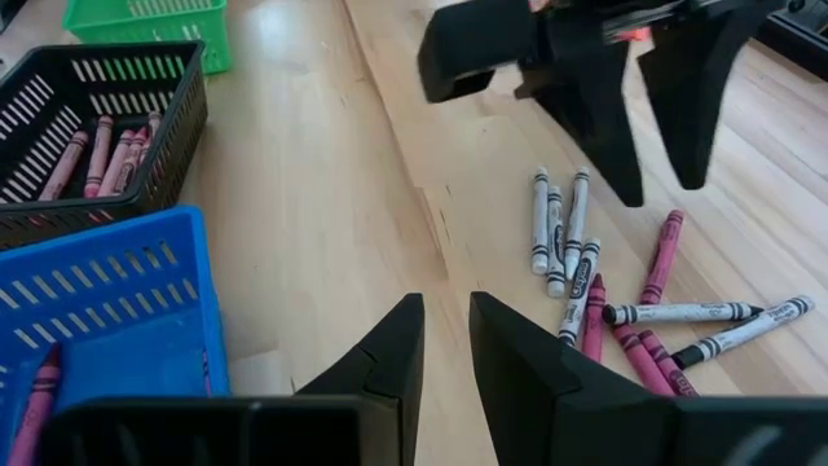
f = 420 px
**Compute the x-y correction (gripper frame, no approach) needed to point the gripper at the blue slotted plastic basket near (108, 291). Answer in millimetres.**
147 to the left, then 34 down

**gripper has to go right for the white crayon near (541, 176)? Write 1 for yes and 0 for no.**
1

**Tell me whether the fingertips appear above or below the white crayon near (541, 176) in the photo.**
below

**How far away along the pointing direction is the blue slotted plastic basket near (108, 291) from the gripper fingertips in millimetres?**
71

